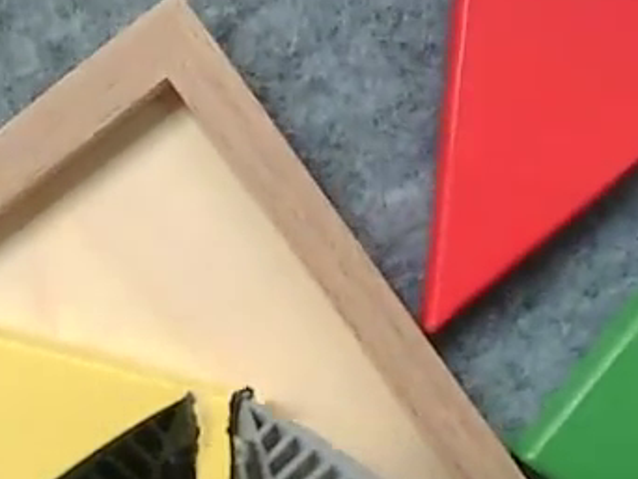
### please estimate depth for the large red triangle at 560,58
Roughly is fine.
0.14 meters

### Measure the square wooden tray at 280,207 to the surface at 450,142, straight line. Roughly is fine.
0.03 meters

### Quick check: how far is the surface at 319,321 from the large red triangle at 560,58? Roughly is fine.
0.06 meters

